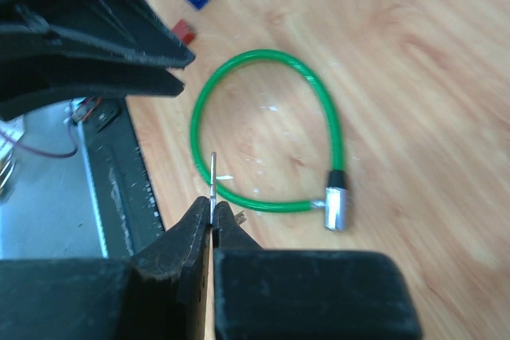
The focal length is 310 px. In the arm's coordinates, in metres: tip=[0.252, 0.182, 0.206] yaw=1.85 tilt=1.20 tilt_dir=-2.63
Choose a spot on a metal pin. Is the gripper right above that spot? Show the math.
Metal pin: at (212, 209)
Where the gripper would land: (318, 227)
Gap right in the image ≈ 0.010 m, after correcting for the viewing angle (in raw pixels, the point is left of the landing spot)
Gap up in the image ≈ -0.004 m
Image right, in the arm's axes = (cos(yaw), sin(yaw)) = (cos(1.85), sin(1.85)) = (-0.276, 0.961)
Image up, in the arm's axes = (-sin(yaw), cos(yaw)) = (-0.961, -0.276)
Move = gap right × image right + gap up × image up = 0.010 × (-0.276, 0.961) + (-0.004) × (-0.961, -0.276) = (0.001, 0.011) m
New position = tip + move = (0.252, 0.182) + (0.001, 0.011) = (0.253, 0.193) m
Distance to move = √(0.001² + 0.011²) = 0.011 m
Lined up (within 0.02 m)? 0.011 < 0.02, so yes
